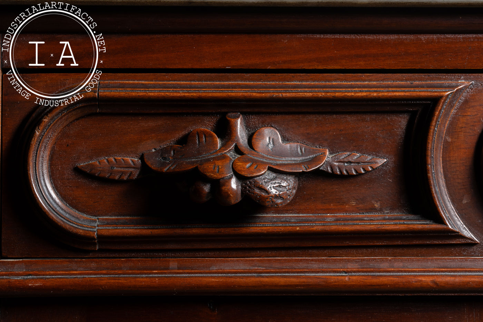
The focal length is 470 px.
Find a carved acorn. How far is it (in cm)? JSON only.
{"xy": [271, 189], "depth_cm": 24.0}
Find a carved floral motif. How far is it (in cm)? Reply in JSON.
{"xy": [236, 164], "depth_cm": 24.2}
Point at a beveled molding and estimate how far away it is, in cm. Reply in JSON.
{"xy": [246, 233], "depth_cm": 26.1}
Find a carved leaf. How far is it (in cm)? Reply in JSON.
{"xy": [277, 155], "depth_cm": 25.2}
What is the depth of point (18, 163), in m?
0.26
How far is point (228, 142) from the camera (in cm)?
25.2
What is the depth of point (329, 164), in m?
0.26
